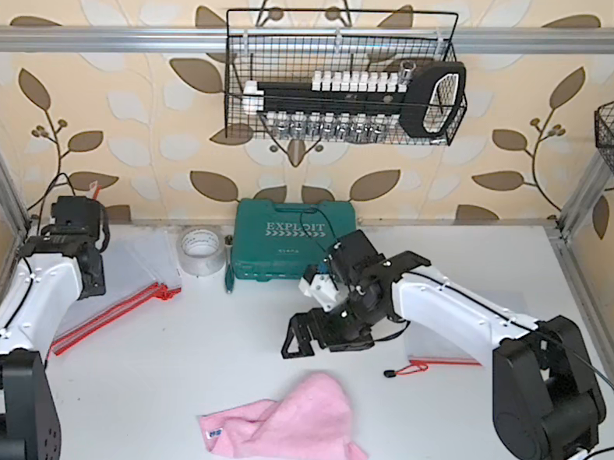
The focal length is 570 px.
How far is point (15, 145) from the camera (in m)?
1.113
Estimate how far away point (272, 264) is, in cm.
109.2
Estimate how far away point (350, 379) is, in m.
0.983
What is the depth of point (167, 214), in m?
1.255
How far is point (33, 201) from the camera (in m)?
1.237
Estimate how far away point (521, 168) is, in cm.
115.6
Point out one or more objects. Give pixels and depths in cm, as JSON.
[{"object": "clear tape roll", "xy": [201, 251], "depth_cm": 116.8}, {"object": "black socket holder rail", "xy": [331, 105], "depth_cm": 86.0}]
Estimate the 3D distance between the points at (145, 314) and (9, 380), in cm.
59.0
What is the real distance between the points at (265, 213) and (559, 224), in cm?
64.4
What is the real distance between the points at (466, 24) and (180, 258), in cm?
65.0
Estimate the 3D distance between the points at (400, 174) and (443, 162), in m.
0.087
